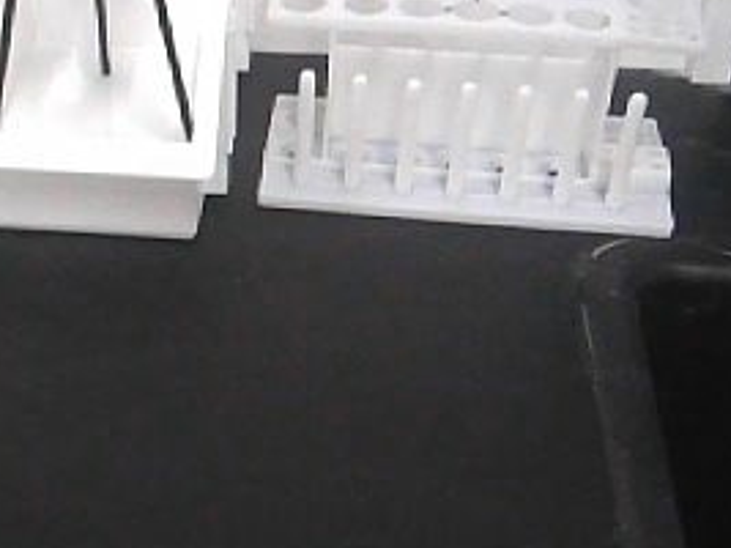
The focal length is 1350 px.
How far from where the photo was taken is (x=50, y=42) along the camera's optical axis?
0.778m

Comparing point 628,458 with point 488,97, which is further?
point 488,97

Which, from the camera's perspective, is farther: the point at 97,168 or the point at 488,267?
the point at 488,267

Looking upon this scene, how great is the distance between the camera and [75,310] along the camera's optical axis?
64.9cm

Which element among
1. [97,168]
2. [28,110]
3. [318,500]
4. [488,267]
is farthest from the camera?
[28,110]

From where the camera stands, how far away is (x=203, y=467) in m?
0.574

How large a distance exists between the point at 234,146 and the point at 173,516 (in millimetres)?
283

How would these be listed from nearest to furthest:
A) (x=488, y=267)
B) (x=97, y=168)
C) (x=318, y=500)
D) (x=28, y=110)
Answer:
(x=318, y=500) < (x=97, y=168) < (x=488, y=267) < (x=28, y=110)

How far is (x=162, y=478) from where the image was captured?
0.566 m

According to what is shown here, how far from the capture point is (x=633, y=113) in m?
0.740

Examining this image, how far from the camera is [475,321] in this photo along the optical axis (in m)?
0.665

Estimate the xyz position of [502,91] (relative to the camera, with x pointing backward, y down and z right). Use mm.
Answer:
(-722, -94, 70)

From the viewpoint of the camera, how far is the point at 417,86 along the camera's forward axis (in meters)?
0.716

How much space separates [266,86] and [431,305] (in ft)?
0.735

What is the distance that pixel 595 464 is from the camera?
0.594 m

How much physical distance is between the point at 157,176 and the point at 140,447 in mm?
142

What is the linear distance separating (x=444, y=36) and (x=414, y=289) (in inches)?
5.13

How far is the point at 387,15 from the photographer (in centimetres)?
70.6

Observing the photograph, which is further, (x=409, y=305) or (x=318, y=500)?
(x=409, y=305)

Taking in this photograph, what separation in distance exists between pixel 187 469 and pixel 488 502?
12.8cm

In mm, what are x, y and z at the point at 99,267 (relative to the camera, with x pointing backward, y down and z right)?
(-679, -4, -134)

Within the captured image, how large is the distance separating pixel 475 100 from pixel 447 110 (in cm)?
1.6

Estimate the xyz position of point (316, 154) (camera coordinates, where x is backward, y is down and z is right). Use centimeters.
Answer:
(-75.2, -6.6, -2.7)
